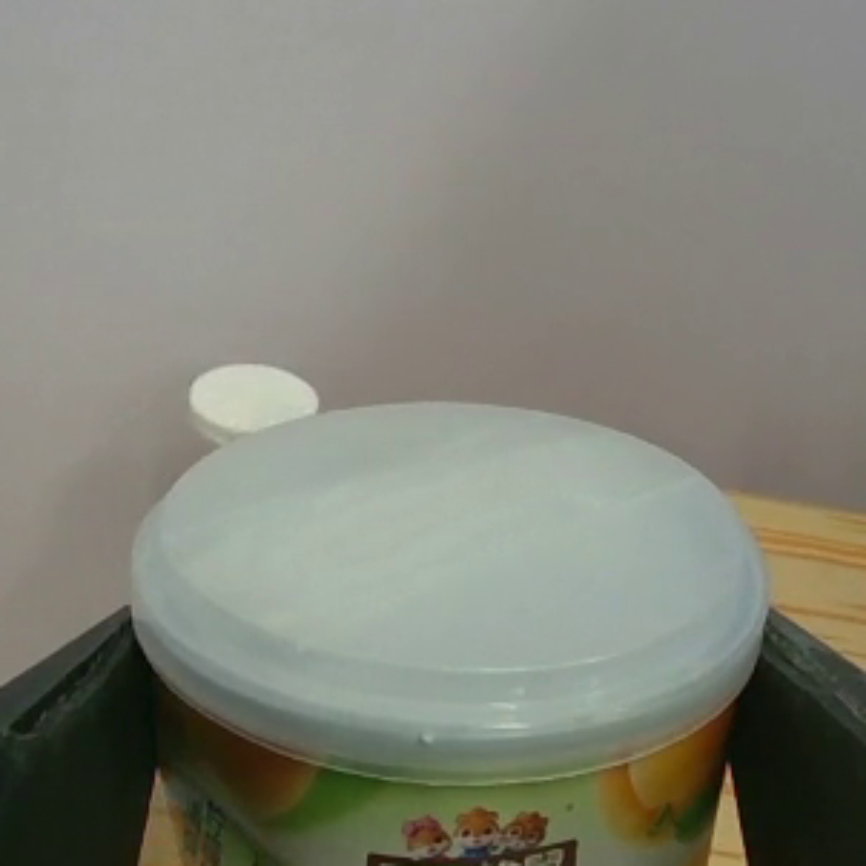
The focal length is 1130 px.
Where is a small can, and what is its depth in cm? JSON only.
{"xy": [451, 635], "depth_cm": 11.0}
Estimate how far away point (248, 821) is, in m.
0.114
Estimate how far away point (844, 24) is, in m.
0.384
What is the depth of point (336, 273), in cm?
35.6
